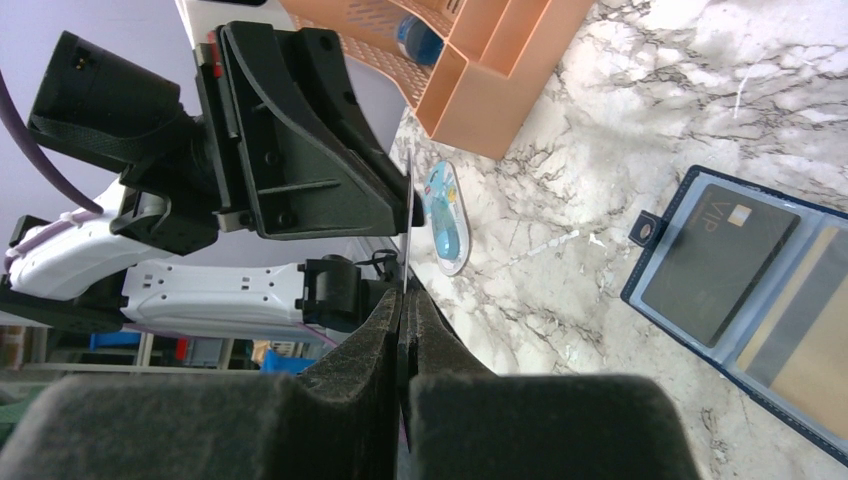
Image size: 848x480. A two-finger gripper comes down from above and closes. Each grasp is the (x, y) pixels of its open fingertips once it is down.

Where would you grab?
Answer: [[646, 262], [676, 205]]

